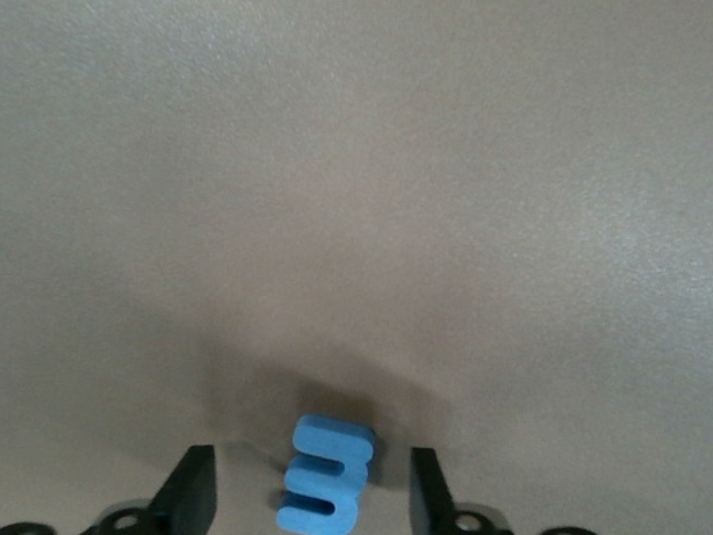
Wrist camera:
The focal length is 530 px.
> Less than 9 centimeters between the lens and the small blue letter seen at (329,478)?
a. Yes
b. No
b
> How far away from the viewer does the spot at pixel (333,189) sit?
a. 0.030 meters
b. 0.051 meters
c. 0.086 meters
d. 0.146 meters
d
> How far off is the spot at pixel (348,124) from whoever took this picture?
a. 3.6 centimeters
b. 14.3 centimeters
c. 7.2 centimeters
b
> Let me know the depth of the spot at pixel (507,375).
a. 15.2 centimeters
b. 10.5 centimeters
a
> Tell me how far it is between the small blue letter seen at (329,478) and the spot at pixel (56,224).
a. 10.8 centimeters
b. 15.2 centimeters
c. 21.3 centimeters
a
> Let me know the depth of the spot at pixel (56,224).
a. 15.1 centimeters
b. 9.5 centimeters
a
